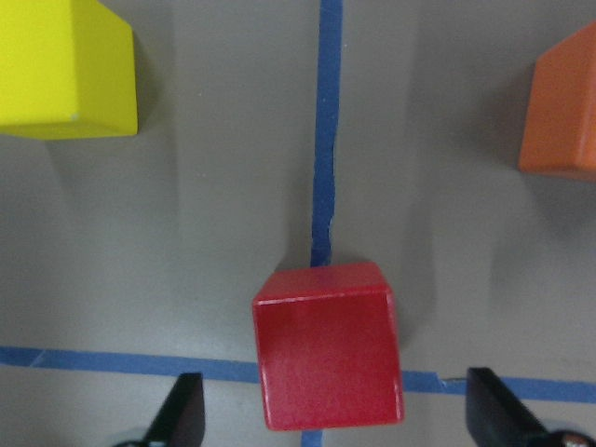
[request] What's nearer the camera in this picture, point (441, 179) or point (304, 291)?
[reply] point (304, 291)
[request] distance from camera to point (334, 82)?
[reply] approx. 189 mm
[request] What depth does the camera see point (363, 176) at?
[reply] approx. 192 mm
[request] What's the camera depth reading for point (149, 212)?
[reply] approx. 202 mm
